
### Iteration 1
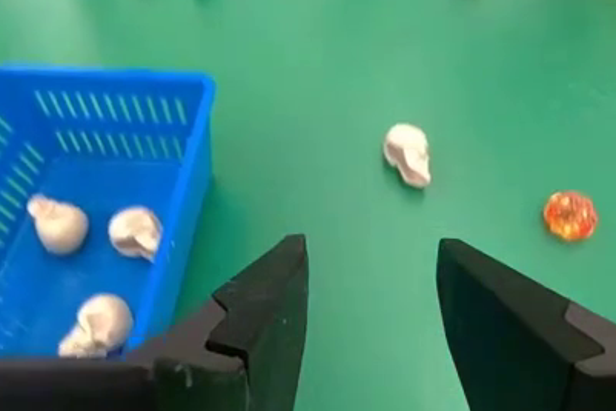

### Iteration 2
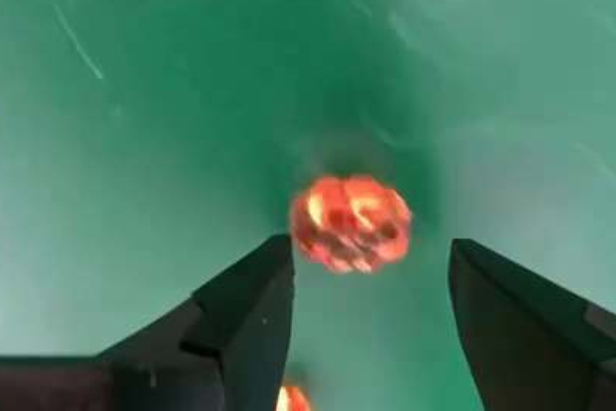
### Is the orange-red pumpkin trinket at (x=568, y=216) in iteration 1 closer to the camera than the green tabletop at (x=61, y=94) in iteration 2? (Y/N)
N

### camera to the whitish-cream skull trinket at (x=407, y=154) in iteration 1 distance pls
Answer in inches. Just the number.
9.8

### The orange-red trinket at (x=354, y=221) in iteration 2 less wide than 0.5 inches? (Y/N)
N

